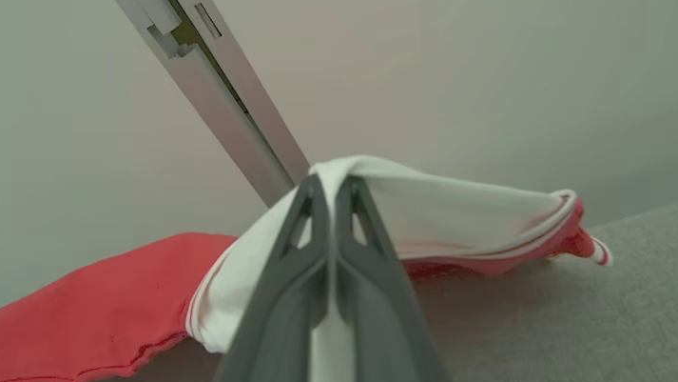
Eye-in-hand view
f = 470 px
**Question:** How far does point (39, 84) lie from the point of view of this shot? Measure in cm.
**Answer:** Roughly 46.6 cm

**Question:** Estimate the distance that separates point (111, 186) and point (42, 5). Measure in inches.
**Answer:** Roughly 8.5 in

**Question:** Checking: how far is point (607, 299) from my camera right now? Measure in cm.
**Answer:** Roughly 23.8 cm

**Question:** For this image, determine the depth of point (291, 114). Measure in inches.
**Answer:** Roughly 18.9 in

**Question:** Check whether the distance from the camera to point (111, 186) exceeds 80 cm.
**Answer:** No

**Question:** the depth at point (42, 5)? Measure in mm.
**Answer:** Roughly 414 mm

